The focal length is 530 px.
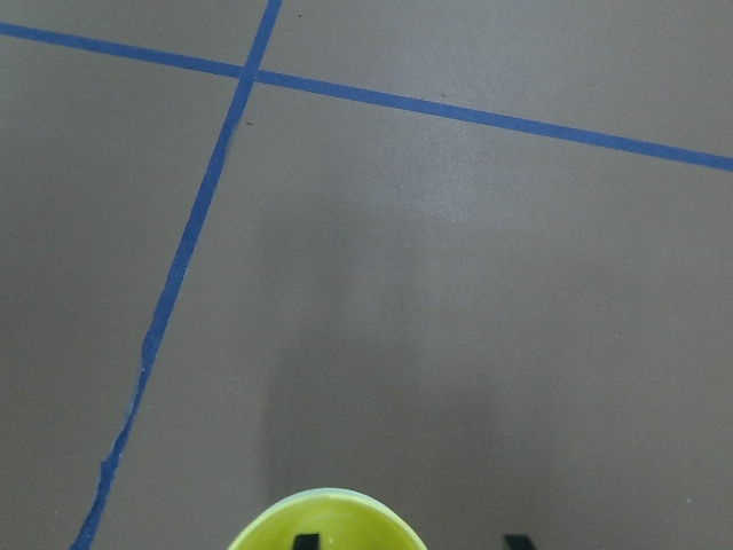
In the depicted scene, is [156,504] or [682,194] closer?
[156,504]

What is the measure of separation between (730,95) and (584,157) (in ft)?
0.406

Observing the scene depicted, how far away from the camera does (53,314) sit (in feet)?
0.997

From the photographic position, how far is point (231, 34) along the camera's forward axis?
0.372 metres

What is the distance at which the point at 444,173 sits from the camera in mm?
342

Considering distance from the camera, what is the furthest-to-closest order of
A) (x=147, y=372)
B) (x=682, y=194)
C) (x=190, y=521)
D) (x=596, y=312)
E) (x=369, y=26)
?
(x=369, y=26) > (x=682, y=194) > (x=596, y=312) > (x=147, y=372) > (x=190, y=521)

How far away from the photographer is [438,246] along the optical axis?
0.325 meters

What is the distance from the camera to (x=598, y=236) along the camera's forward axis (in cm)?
33.1

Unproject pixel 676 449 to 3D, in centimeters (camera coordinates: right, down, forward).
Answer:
(17.1, 9.8, 29.1)

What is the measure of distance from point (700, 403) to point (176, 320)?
0.303 meters

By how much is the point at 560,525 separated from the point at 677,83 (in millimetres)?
307

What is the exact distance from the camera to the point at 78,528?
268 mm

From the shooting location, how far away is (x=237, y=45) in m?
0.370

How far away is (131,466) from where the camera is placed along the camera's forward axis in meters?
0.279

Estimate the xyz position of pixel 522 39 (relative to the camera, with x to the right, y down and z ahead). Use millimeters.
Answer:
(112, -168, 380)

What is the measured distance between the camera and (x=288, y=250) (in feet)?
1.054

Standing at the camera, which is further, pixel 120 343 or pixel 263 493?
pixel 120 343

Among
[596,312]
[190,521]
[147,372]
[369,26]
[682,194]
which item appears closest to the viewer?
[190,521]

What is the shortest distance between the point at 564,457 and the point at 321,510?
0.148m

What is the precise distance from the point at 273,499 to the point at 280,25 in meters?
0.311

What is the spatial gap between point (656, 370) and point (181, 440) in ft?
0.887

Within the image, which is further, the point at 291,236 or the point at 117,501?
the point at 291,236

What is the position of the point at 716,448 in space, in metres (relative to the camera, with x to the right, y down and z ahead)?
(0.194, 0.098, 0.292)
